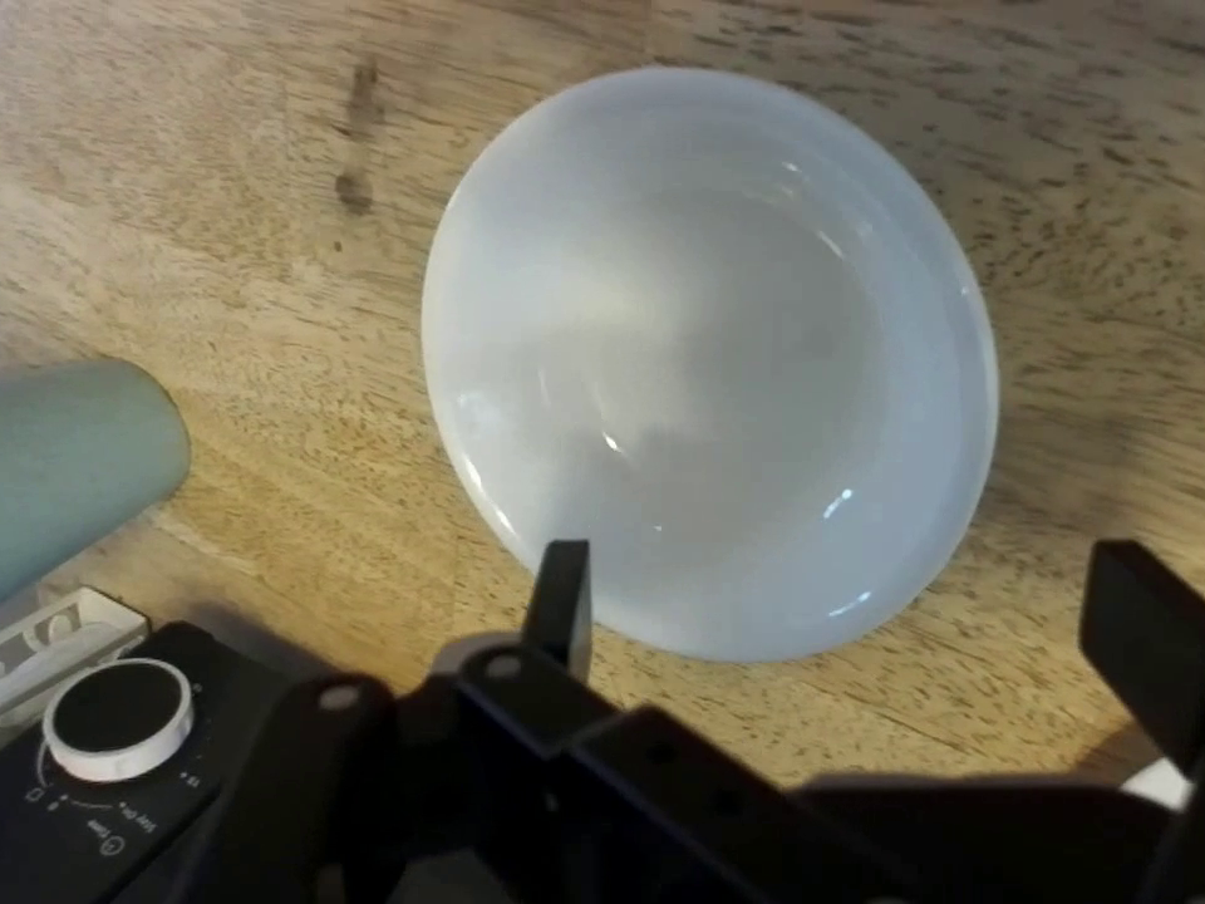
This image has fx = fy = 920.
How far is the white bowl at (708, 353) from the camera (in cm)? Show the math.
Physical size: about 14.3 cm
Edge pixels: (467, 175), (954, 548)
Apparent size = sqrt((954 - 467)^2 + (548 - 175)^2) = 613 px
Depth = focal length * physical size / apparent size = 920 * 14.3 / 613 = 21.5 cm
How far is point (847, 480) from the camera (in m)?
0.231
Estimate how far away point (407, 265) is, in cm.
27.2
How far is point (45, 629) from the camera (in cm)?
40.5
